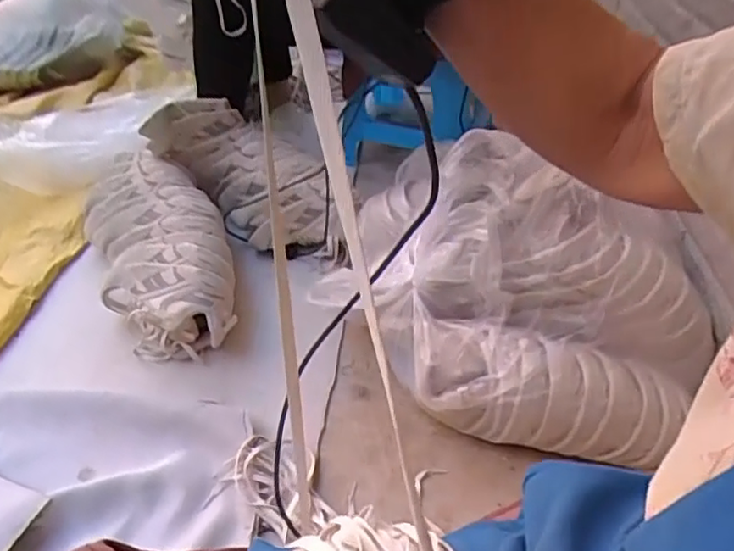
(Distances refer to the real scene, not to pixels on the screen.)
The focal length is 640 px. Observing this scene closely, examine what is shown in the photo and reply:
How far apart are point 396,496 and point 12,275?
31.61 inches

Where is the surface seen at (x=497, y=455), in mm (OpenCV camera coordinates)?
(180, 249, 882)

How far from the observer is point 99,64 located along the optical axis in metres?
2.03

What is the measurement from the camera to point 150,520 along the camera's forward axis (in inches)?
31.11

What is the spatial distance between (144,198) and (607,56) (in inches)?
38.67

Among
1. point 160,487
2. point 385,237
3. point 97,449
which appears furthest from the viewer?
point 385,237

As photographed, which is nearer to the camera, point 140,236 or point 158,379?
point 158,379

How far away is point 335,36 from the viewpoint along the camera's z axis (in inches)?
12.01

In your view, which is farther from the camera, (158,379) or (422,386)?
(158,379)

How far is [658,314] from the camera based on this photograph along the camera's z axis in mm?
835

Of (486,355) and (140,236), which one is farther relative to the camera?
(140,236)

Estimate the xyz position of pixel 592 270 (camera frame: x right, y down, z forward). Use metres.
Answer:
(0.292, -0.006, 0.827)

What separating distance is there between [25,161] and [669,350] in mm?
1294

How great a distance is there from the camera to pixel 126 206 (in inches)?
45.79

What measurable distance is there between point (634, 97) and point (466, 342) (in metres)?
0.56

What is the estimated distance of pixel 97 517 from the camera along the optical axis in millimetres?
774

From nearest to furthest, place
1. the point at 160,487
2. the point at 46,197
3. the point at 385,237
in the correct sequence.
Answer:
the point at 160,487 → the point at 385,237 → the point at 46,197

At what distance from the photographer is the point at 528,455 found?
2.824 ft

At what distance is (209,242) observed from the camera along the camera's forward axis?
102.4 centimetres

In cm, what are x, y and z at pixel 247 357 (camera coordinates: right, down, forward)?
(-18.7, 12.8, 100.1)

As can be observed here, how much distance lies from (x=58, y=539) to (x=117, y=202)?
2.060ft

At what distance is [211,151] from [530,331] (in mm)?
735

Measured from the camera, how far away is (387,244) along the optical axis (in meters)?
1.05
